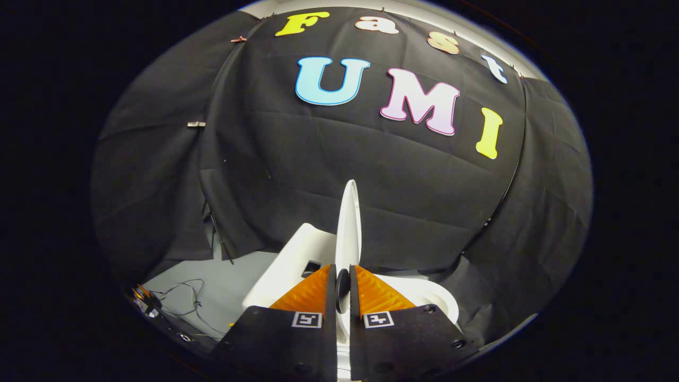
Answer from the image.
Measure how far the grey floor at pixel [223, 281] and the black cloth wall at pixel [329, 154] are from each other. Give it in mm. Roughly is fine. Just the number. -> 1159
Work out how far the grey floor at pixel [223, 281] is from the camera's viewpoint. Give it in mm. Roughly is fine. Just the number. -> 762
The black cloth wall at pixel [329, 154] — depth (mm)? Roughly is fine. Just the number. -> 787
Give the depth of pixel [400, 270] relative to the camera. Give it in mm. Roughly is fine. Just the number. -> 1154
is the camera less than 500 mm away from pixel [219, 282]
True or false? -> false
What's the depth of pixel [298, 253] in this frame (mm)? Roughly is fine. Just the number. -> 438
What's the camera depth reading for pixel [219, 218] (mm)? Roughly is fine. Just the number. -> 862
